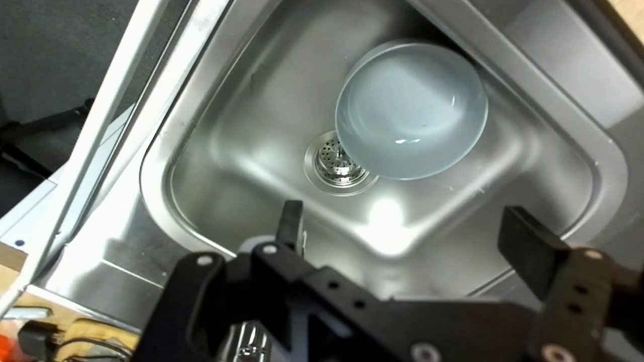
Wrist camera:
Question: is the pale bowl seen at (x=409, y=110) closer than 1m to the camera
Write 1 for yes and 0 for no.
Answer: 1

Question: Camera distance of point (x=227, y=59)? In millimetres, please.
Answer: Around 330mm

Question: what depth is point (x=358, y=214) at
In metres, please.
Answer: Around 0.631m

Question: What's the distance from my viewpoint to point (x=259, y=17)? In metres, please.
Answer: Around 0.313m

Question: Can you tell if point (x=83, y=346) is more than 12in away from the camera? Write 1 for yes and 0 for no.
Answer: 1

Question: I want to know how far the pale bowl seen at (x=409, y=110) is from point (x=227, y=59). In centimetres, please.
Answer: Around 26.5cm

